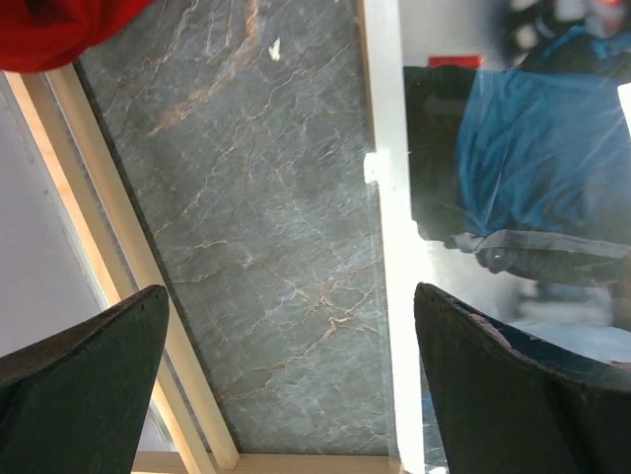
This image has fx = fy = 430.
- pixel x=387, y=77 observed depth: 8.4 inches
- excess range of pixel x=197, y=274 relative to pixel x=324, y=116: 2.4 inches
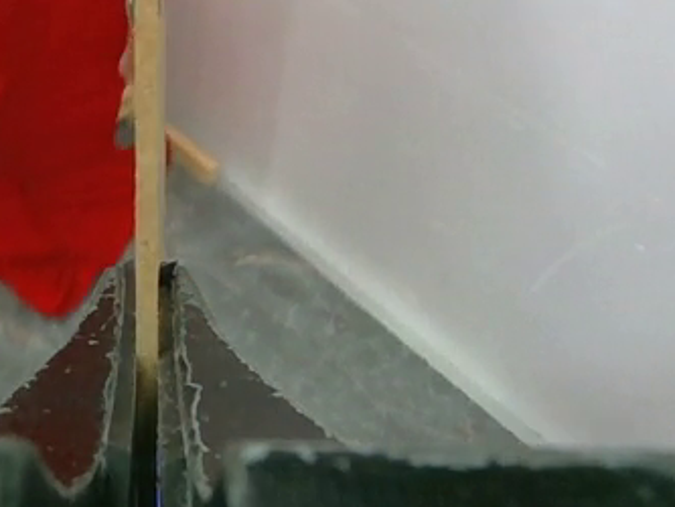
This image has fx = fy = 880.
- pixel x=195, y=33 observed depth: 33.8 inches
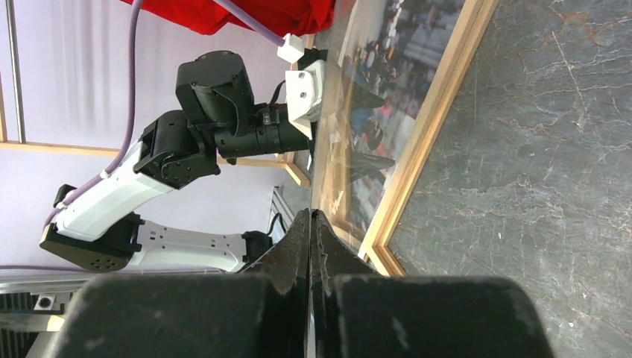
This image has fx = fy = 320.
- pixel x=311, y=29 observed depth: 26.6 inches
